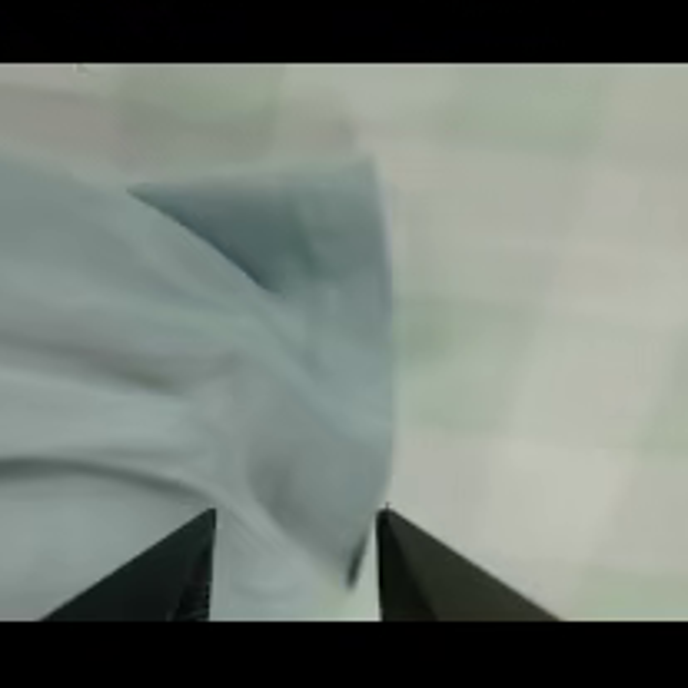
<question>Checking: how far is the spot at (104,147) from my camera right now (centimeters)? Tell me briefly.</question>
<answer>The spot at (104,147) has a depth from the camera of 19.4 centimeters.</answer>
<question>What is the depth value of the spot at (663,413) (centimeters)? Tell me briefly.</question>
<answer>In this image, the depth of the spot at (663,413) is roughly 22.4 centimeters.</answer>
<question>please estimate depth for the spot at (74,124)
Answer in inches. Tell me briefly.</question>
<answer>Along the camera's viewing axis, the spot at (74,124) is 7.5 inches out.</answer>
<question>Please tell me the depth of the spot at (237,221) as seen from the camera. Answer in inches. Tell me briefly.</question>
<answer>The distance from the camera to the spot at (237,221) is 7.9 inches.</answer>
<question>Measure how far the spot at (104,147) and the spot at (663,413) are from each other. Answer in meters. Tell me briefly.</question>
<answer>The spot at (663,413) lies at a distance from the spot at (104,147) of about 0.170 meters.</answer>
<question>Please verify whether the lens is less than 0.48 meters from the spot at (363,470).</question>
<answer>yes</answer>
